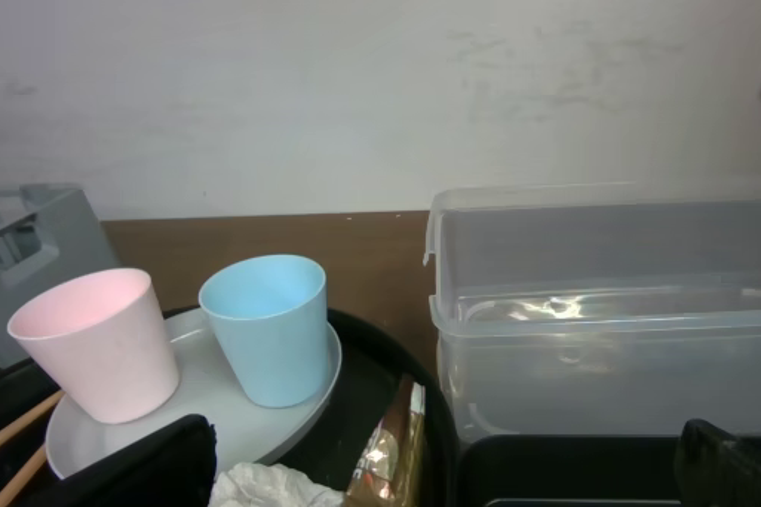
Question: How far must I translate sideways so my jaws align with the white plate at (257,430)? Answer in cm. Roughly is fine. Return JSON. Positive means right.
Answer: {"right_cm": -12}

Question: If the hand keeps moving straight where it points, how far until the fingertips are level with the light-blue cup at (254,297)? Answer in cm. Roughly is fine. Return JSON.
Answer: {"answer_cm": 22}

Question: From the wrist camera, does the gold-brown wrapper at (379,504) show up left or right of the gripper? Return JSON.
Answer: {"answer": "left"}

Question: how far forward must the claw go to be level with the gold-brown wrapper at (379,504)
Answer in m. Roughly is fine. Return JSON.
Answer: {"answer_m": 0.10}

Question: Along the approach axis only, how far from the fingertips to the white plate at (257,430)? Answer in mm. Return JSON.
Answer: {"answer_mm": 167}

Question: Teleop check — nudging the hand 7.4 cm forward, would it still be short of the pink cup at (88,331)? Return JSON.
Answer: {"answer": true}

